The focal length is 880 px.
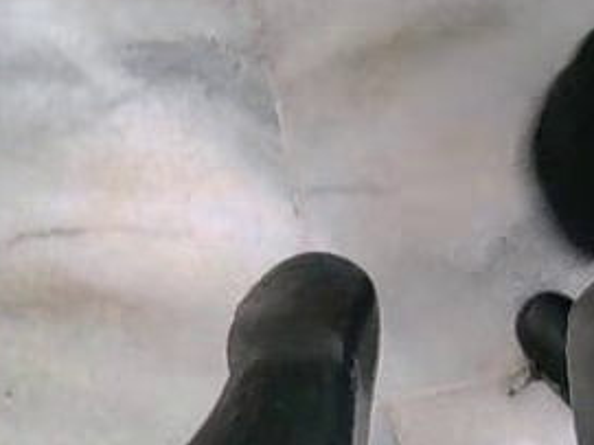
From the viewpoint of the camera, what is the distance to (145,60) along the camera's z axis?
0.744m

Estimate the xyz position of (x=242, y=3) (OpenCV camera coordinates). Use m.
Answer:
(-0.044, -0.184, 0.764)

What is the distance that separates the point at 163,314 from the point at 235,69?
21.2 cm

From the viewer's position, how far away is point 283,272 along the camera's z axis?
0.374ft

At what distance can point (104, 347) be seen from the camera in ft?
2.239

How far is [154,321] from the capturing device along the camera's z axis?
27.15 inches

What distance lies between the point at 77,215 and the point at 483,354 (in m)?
0.338

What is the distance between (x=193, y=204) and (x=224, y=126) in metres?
0.071

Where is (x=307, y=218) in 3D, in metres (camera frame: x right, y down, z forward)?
(0.011, -0.003, 0.719)

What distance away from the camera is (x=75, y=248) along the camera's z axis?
2.302 feet

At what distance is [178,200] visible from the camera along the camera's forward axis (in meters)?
0.716

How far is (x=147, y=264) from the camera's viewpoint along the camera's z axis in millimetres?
701

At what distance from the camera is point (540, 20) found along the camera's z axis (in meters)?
0.792

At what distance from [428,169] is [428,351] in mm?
155

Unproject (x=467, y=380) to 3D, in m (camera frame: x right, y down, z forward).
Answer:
(0.137, 0.126, 0.688)

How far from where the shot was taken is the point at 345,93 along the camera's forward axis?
29.51 inches
